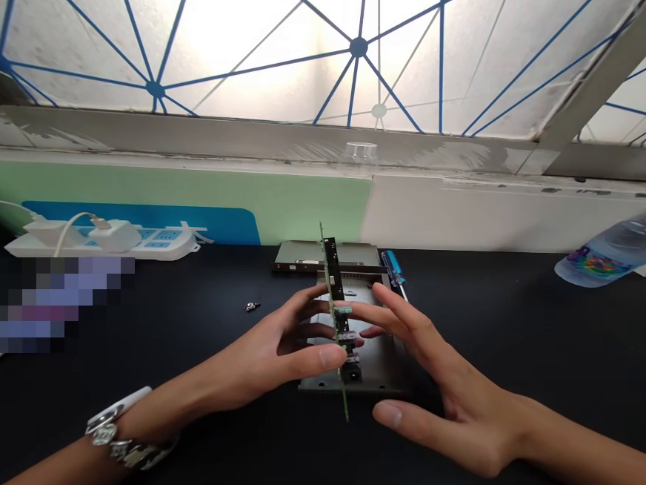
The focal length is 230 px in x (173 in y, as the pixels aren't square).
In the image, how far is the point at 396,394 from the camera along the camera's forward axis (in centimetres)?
21.5

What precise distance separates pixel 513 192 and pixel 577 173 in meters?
0.216

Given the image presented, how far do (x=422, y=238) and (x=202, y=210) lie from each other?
1.299ft

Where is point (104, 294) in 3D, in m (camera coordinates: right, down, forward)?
(-0.388, 0.122, 0.439)

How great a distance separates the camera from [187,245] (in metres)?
0.393

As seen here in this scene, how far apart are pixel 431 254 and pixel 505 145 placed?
283 millimetres

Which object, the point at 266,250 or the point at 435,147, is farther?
the point at 266,250

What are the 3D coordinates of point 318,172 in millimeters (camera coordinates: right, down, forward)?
(-7, -134, 337)

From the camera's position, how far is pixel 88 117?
71.5 centimetres

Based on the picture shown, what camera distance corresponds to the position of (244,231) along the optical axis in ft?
1.393

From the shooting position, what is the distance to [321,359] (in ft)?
0.458

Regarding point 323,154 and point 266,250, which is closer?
point 323,154

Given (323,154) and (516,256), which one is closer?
(323,154)

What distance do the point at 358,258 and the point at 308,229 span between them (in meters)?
0.114

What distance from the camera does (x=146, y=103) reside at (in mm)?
328

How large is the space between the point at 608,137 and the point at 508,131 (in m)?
0.236

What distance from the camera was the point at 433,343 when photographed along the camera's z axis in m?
0.156

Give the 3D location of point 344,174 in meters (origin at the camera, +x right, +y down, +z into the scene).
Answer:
(0.032, -0.131, 0.337)

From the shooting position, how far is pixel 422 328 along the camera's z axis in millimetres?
159

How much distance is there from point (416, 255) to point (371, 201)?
0.213 meters

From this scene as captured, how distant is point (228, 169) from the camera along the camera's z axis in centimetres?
34.1
